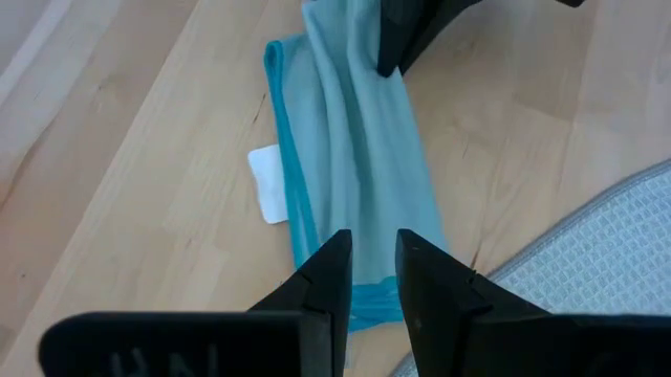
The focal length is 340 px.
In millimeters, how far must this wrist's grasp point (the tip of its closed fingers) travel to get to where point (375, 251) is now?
100

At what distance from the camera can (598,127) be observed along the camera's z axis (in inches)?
9.57

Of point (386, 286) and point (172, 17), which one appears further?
point (172, 17)

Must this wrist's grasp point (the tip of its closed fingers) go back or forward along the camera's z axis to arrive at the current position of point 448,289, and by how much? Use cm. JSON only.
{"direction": "back", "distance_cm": 4.2}

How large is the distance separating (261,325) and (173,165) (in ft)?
0.684

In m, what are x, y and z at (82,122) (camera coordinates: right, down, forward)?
(-0.167, -0.046, 0.219)

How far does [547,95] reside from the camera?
0.246m

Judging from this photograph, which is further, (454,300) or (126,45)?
(126,45)

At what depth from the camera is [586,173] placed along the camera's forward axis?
0.768 feet

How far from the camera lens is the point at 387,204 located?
212 millimetres

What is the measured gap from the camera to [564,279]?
0.701 feet

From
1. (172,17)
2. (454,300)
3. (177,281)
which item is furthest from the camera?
(172,17)

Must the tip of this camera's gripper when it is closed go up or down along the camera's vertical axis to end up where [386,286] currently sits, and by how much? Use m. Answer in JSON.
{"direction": "down", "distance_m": 0.037}

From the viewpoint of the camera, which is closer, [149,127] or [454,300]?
[454,300]

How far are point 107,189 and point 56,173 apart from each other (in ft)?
0.112

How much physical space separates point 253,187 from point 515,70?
207mm

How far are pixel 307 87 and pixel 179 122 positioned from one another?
88mm

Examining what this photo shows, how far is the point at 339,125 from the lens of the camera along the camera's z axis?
22.1cm

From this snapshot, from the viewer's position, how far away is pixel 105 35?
0.234 m

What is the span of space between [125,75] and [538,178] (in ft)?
0.952

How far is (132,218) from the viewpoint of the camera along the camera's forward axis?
20.8 cm

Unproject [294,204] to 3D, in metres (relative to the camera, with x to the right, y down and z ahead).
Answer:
(-0.028, 0.008, 0.213)

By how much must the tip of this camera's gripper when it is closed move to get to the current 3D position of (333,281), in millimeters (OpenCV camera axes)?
(-11, 0, -38)

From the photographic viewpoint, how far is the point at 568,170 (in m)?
0.234

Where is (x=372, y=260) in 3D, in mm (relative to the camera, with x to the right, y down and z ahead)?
(21, 41, 206)

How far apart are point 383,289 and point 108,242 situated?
6.63 inches

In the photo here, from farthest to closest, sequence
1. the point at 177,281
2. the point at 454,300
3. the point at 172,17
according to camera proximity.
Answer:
the point at 172,17
the point at 177,281
the point at 454,300
